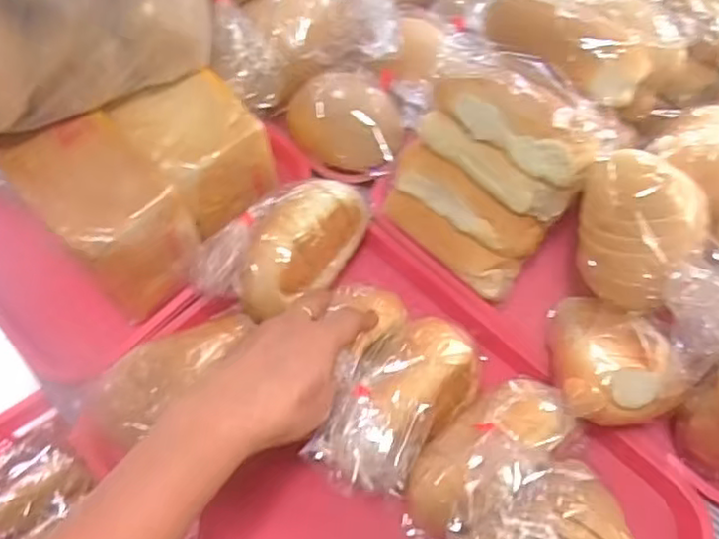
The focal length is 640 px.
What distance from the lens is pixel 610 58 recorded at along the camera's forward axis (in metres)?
0.477

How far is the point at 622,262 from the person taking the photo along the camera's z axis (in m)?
0.443

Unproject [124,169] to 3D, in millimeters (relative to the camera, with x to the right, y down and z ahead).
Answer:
(-181, -77, 495)

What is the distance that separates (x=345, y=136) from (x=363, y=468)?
310mm

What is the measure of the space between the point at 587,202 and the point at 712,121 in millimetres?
109

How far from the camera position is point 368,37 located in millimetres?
584

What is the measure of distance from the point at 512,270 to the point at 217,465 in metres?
0.306

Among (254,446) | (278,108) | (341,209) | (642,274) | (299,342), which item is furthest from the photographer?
(278,108)

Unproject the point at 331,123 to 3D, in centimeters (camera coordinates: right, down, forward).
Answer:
(-2.6, -13.4, 58.9)

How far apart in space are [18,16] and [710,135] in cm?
48.9

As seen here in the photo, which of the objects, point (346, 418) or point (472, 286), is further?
point (472, 286)

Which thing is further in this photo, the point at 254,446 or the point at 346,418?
the point at 346,418

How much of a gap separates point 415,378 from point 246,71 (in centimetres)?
31.3

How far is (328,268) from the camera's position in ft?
1.785

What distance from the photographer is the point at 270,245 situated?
0.508m

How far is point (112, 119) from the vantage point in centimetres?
52.8

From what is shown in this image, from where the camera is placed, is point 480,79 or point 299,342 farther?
point 480,79

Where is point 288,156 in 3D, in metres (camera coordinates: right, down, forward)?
(-0.067, -0.107, 0.608)

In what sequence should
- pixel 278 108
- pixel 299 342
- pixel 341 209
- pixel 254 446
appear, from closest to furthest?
pixel 254 446
pixel 299 342
pixel 341 209
pixel 278 108

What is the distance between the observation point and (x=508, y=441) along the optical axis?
0.410 metres

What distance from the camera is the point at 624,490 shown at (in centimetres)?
46.3

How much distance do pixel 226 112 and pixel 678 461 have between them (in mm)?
436

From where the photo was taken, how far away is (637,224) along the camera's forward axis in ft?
1.408
